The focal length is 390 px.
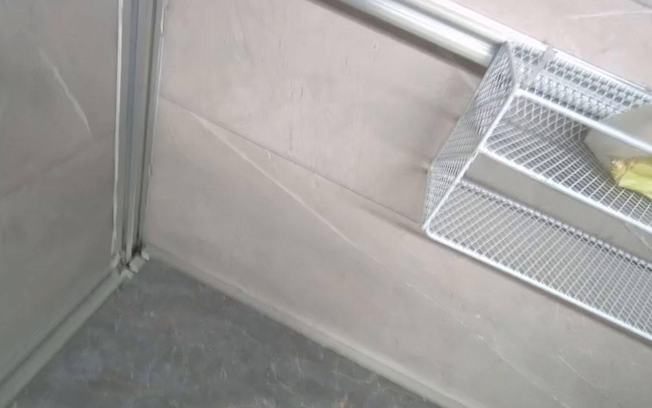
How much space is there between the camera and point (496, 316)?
1.714ft

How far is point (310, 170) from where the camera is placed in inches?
18.96

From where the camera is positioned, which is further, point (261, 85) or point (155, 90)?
point (155, 90)

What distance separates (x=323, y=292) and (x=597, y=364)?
0.357 metres

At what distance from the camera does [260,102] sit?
0.457 m

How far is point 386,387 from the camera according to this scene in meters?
0.551

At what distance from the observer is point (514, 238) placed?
37.6cm

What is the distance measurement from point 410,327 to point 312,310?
14.4 cm

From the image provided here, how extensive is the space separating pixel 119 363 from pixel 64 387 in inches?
2.33

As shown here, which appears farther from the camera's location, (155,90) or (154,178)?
(154,178)

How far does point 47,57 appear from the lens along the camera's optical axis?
13.13 inches

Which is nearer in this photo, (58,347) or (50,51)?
(50,51)

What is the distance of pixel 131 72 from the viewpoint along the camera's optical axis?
44.4 cm

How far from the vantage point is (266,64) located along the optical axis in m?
0.434

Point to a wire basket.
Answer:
(573, 236)

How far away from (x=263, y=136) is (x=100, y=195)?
232mm

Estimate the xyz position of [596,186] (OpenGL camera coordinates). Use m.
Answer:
(0.194, 0.011, -0.307)

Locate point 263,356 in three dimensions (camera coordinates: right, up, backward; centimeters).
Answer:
(-8.6, -19.5, -51.2)
